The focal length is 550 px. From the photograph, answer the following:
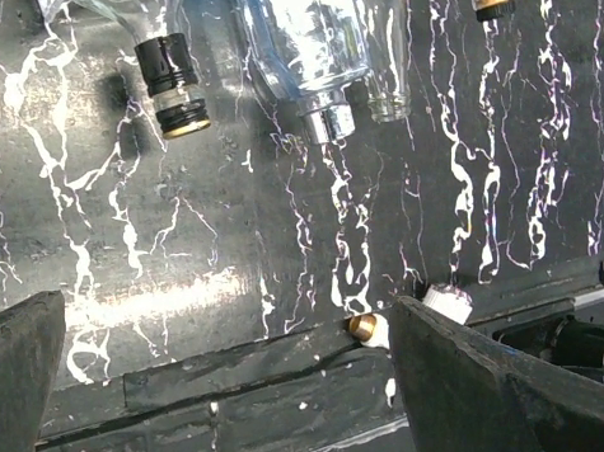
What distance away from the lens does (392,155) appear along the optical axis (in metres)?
0.470

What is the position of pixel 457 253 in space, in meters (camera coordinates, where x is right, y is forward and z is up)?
(0.139, 0.520, -0.025)

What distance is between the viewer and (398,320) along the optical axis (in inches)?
5.76

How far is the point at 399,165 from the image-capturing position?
0.476 m

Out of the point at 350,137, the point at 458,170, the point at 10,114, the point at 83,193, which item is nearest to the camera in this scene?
the point at 10,114

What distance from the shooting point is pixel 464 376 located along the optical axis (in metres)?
0.105

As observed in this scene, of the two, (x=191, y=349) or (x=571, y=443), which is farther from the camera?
(x=191, y=349)

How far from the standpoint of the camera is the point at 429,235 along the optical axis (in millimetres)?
498

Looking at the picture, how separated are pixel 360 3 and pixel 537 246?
0.318 m

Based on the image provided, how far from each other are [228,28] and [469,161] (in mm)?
260

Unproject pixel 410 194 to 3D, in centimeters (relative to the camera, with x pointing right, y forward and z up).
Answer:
(9.0, 48.3, 2.6)

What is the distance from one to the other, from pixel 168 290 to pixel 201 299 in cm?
2.6

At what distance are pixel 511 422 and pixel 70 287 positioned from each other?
11.64 inches

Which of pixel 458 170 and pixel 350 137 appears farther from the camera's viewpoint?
pixel 458 170

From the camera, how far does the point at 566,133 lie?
1.976ft

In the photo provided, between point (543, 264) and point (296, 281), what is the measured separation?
30.2 cm

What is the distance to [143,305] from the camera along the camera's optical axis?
353mm

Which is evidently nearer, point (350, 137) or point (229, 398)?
point (229, 398)

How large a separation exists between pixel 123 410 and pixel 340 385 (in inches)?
7.04

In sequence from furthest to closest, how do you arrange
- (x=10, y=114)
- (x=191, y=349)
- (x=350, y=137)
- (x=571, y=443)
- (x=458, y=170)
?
(x=458, y=170)
(x=350, y=137)
(x=191, y=349)
(x=10, y=114)
(x=571, y=443)

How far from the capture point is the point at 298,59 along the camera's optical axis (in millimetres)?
333

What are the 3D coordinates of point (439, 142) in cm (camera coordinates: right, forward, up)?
(11.8, 50.0, 7.2)

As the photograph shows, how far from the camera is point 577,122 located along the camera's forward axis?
2.010ft
